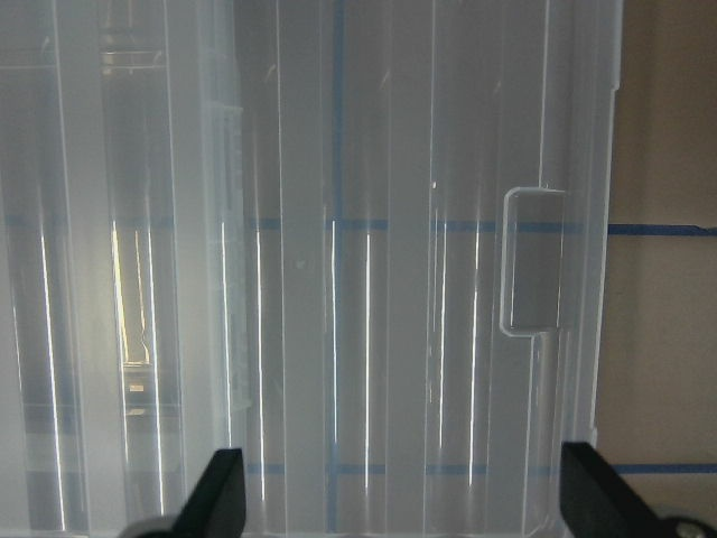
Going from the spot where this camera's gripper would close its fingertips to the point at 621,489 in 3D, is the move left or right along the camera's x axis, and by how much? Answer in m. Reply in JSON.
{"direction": "right", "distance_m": 0.048}

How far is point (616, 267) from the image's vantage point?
48.6 cm

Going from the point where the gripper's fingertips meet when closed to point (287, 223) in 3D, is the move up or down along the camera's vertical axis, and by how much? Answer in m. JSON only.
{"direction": "up", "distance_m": 0.099}

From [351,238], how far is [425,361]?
136 mm

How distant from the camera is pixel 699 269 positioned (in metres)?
0.49

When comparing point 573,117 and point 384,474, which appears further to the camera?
point 384,474

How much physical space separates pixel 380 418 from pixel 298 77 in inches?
12.69

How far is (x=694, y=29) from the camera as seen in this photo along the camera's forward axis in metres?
0.46

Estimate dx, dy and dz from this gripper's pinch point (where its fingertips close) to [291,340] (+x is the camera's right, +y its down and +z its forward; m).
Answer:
(-0.076, 0.009, 0.327)

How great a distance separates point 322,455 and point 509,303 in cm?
23.0

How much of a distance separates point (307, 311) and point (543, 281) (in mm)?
222

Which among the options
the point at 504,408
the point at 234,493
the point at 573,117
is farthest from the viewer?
the point at 504,408

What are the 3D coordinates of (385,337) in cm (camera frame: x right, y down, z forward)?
(2.4, 6.5, 49.0)

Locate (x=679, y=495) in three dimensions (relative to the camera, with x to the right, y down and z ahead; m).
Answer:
(0.319, 0.227, 0.518)

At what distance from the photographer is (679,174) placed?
1.560 ft

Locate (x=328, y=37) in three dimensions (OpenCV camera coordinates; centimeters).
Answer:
(-2.8, -20.1, 45.3)

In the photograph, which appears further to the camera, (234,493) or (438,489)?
(438,489)

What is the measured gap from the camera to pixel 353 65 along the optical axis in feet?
1.50

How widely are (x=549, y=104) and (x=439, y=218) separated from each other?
0.457 ft

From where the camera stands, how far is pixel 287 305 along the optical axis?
0.48 metres

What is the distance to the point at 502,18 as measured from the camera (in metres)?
0.45

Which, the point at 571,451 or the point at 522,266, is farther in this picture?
the point at 522,266

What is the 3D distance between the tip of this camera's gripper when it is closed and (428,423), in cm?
35.8

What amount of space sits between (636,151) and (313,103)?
0.30 metres

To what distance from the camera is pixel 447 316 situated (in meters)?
0.49

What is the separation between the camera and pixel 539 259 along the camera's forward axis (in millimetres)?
483

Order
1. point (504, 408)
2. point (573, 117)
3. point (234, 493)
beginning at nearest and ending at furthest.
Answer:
point (234, 493) < point (573, 117) < point (504, 408)
